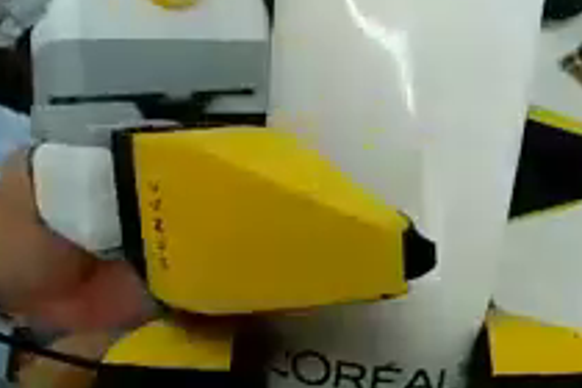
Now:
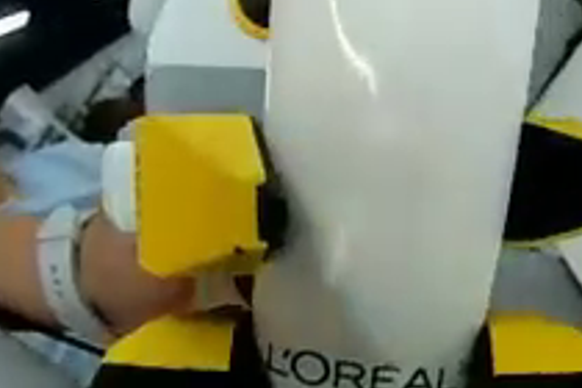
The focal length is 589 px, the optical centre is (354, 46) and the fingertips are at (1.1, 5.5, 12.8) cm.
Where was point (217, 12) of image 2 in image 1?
out of view
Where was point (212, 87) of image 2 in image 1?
[125, 61]
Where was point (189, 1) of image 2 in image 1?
out of view
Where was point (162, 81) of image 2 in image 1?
[70, 54]
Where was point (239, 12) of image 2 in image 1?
out of view
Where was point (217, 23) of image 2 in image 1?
out of view
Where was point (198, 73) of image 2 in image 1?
[110, 46]
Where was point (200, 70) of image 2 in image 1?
[113, 43]
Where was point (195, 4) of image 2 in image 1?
out of view
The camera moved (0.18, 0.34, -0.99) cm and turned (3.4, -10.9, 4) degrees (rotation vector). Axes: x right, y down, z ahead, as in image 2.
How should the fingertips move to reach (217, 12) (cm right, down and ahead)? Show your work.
Match in image 1: out of view, so can't triangulate
Estimated depth: about 18.5 cm
Right of the camera = (x - centre x) * depth / focal length = (217 - 354) * 18.5 / 589 = -4.3 cm
Down from the camera = (y - centre y) * depth / focal length = (12 - 46) * 18.5 / 589 = -1.1 cm
From the fingertips = (right, down, depth) - fingertips = (-4.3, -1.1, 18.5) - (1.1, 5.5, 12.8) = (-5.4, -6.6, 5.7) cm
Between the fingers? no
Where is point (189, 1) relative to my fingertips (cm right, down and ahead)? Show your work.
Match in image 1: out of view, so can't triangulate
Estimated depth: about 18.5 cm
Right of the camera = (x - centre x) * depth / focal length = (189 - 354) * 18.5 / 589 = -5.2 cm
Down from the camera = (y - centre y) * depth / focal length = (1 - 46) * 18.5 / 589 = -1.4 cm
From the fingertips = (right, down, depth) - fingertips = (-5.2, -1.4, 18.5) - (1.1, 5.5, 12.8) = (-6.3, -6.9, 5.7) cm
Between the fingers? no
